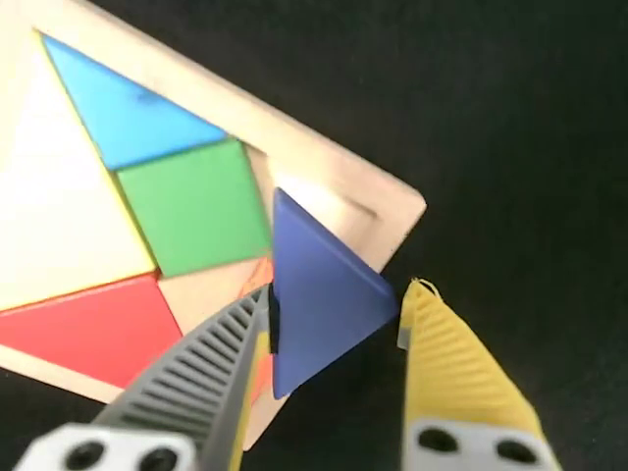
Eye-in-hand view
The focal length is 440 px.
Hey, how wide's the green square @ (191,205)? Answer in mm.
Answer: Probably around 36 mm.
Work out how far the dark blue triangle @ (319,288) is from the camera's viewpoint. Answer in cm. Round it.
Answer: Its depth is about 13 cm.
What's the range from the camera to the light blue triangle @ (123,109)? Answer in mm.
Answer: 116 mm from the camera.
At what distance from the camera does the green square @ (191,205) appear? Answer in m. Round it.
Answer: The depth is 0.13 m.
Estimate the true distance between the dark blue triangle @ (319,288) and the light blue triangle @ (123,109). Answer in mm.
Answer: Roughly 71 mm.
